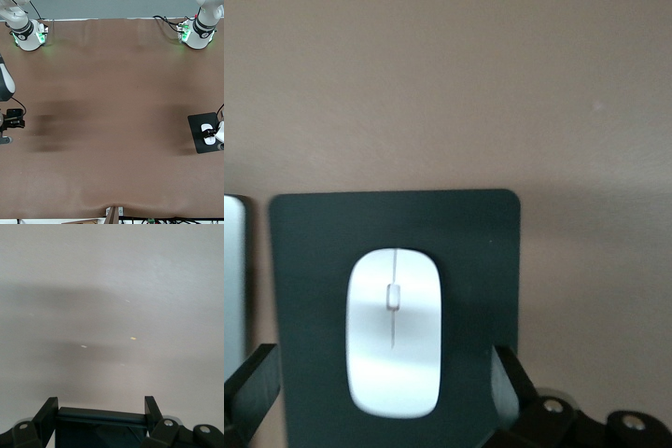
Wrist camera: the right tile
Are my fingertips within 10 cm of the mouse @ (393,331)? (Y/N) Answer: Y
